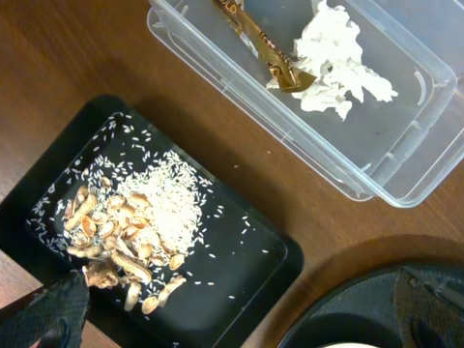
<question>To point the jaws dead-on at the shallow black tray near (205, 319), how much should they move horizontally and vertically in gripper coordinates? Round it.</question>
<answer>2 inches to the left, 9 inches down</answer>
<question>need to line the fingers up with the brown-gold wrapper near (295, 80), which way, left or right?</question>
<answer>right</answer>
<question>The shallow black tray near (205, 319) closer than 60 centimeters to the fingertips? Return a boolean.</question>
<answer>true</answer>
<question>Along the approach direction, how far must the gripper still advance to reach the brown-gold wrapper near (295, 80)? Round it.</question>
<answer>10 inches</answer>
